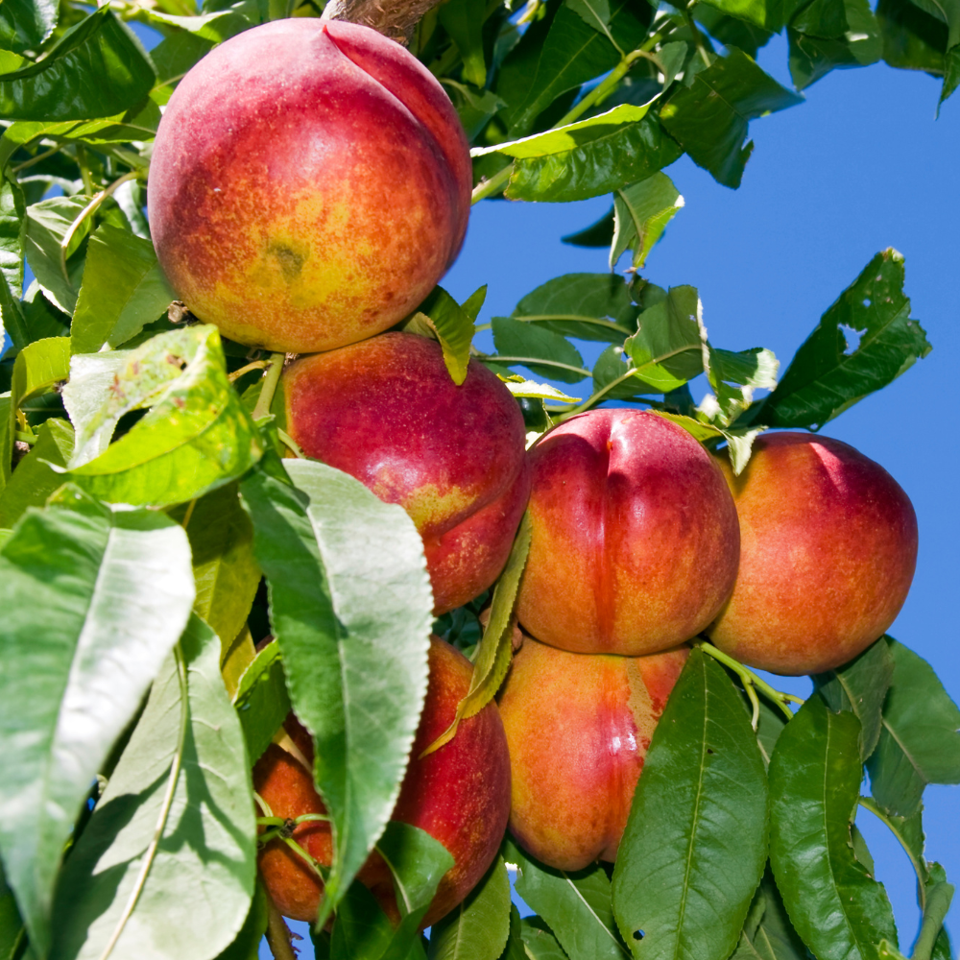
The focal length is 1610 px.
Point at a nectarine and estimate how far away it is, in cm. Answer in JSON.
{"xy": [307, 185], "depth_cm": 39.1}
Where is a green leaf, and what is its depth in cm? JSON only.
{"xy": [345, 639], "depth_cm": 31.7}
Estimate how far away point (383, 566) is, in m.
0.33
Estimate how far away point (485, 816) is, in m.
0.44
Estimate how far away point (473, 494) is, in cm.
41.6
